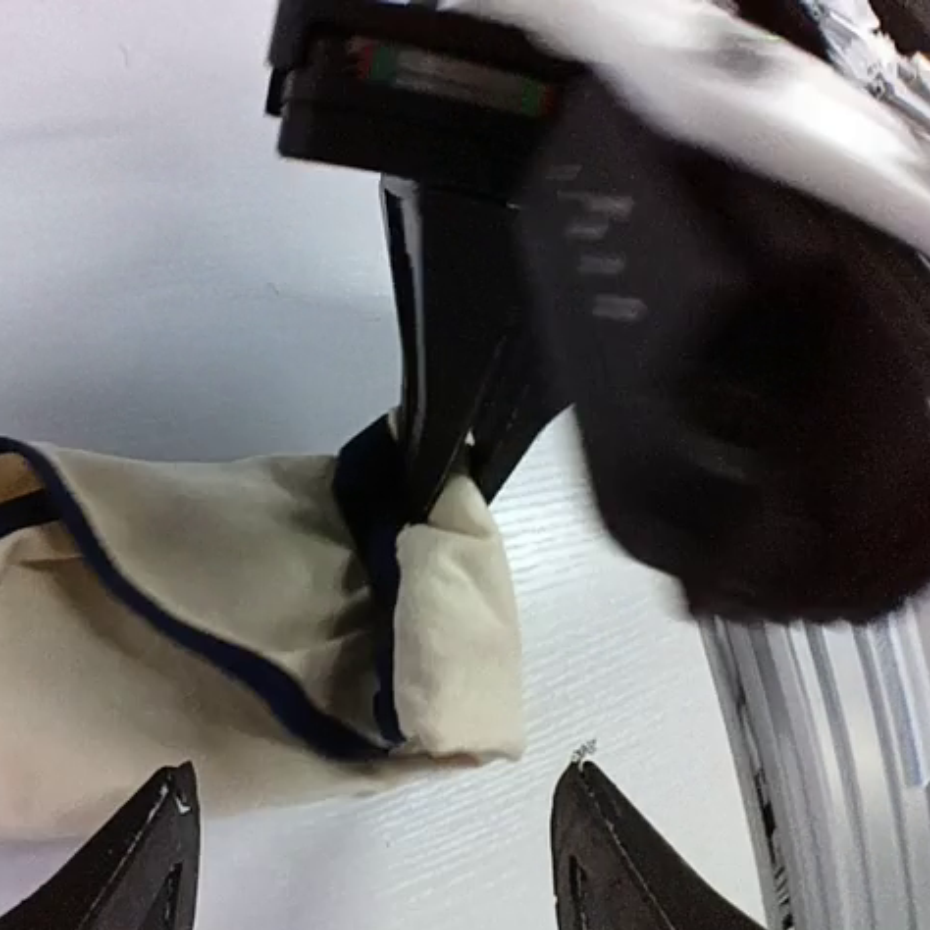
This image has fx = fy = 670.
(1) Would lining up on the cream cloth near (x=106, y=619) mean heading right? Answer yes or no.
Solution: No
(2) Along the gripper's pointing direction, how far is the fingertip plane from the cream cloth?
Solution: I'd say 0.04 m.
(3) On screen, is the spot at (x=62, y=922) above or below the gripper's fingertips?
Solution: In the photo, the spot at (x=62, y=922) is below the gripper's fingertips.
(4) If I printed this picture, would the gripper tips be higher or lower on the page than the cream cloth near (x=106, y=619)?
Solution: In the picture, the gripper tips appear lower than the cream cloth near (x=106, y=619).
